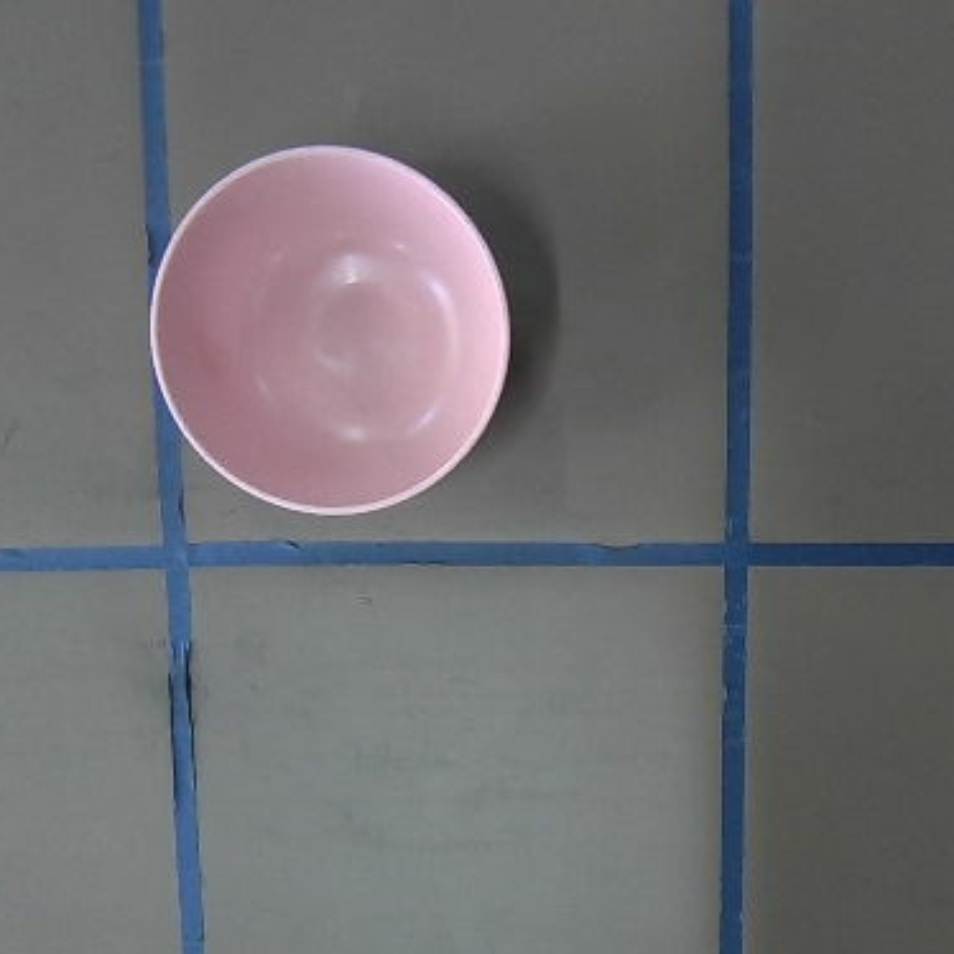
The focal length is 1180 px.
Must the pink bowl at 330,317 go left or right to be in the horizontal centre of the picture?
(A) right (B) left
(A)
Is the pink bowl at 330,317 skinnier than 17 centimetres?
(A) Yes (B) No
(A)
